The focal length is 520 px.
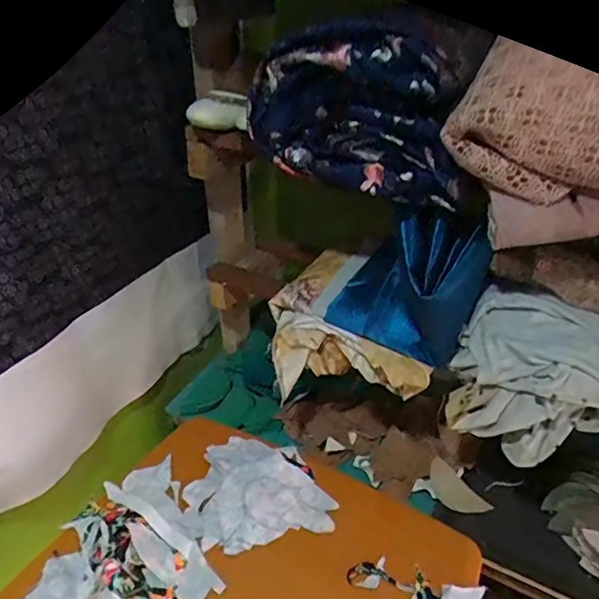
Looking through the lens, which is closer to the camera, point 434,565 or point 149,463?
point 434,565

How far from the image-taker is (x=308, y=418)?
952mm

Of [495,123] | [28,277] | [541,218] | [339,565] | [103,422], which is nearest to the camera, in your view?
[495,123]

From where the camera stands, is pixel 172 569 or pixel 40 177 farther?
pixel 40 177

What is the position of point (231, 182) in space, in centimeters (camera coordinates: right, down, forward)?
(-11.9, -20.3, 90.9)

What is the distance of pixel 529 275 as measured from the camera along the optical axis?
67.1 cm

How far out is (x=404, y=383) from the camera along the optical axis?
0.69 m

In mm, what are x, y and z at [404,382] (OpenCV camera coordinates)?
(139, 110, 689)

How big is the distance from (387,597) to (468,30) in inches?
24.95

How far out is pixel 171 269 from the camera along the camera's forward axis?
3.229ft

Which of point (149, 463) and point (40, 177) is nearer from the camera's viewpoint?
point (40, 177)

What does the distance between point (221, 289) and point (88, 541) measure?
45.8cm

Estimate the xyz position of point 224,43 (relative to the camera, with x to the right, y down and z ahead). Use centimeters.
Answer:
(-11.3, -38.6, 78.6)

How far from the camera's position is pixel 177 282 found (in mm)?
1010

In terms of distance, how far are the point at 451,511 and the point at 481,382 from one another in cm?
27.0

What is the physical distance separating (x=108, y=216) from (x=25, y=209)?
140mm

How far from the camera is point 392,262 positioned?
0.73m

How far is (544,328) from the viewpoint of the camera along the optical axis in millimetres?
642

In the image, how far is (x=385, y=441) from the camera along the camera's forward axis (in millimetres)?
912

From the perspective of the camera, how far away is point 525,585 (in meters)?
0.75

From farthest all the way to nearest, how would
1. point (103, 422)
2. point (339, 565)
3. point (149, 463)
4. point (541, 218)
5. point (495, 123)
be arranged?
point (103, 422), point (149, 463), point (339, 565), point (541, 218), point (495, 123)

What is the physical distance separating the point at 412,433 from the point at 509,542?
0.21m

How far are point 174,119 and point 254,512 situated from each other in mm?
612
